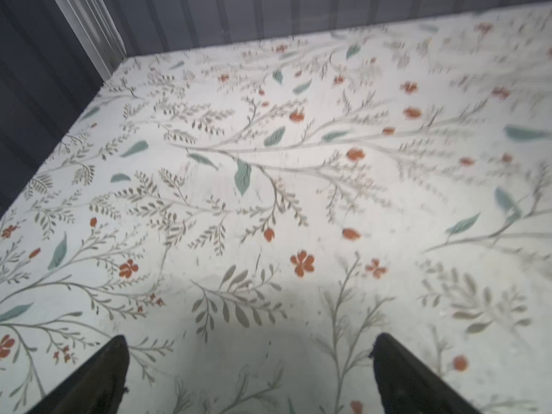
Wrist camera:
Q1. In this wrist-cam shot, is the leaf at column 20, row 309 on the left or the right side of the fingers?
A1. left

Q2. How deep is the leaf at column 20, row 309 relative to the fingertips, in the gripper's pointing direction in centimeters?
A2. 7.1cm

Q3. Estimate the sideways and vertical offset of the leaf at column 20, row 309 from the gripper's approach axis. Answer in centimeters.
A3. left 16.7cm; down 5.6cm

